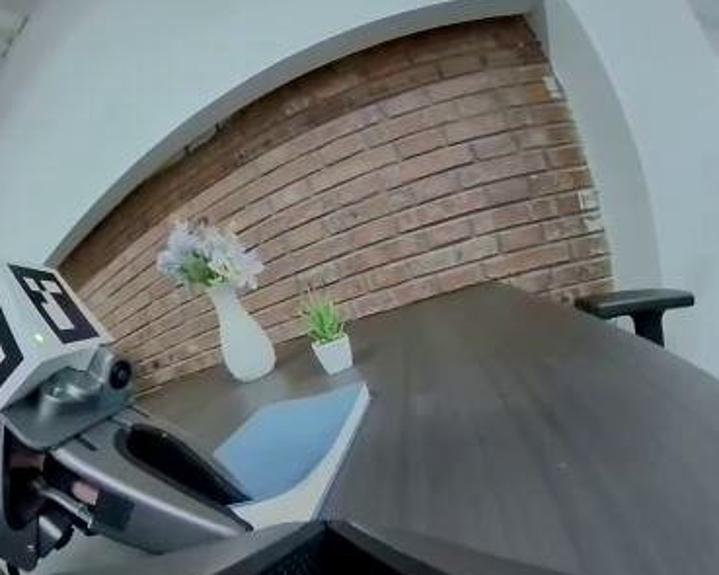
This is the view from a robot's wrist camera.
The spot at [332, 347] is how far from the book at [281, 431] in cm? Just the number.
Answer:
16.9
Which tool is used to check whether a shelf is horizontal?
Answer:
A spirit level
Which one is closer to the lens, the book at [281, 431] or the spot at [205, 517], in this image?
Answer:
spot at [205, 517]
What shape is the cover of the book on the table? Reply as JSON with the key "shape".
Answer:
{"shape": "rectangular"}
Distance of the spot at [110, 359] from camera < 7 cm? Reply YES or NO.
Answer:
NO
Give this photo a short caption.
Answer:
Flowers, plant and book on a desk
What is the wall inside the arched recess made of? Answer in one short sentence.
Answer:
It is made of reddish-brown bricks.
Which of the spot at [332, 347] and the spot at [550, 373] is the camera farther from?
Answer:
spot at [332, 347]
